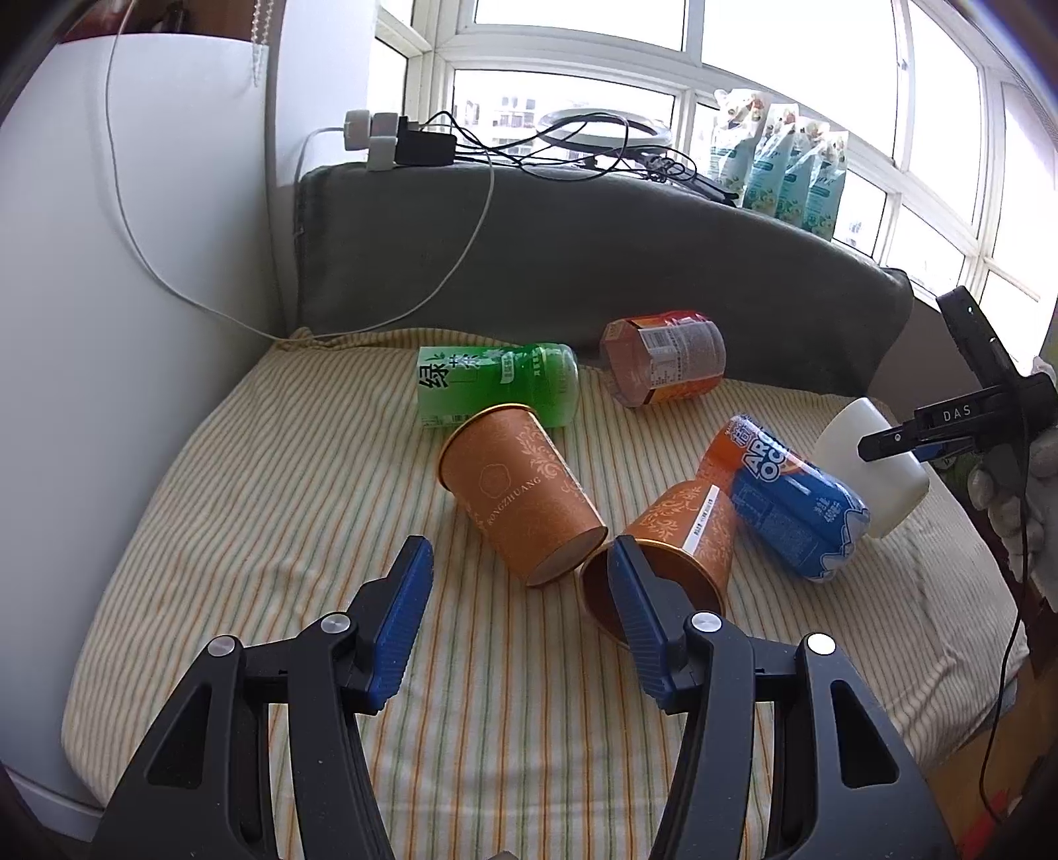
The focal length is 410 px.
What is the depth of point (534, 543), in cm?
18.7
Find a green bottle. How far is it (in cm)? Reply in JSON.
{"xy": [461, 380], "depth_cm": 28.4}
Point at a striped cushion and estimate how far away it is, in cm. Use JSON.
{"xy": [520, 735], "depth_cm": 14.7}
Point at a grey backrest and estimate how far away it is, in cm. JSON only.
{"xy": [563, 258], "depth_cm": 39.4}
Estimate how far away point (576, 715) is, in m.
0.16
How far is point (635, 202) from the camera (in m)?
0.36
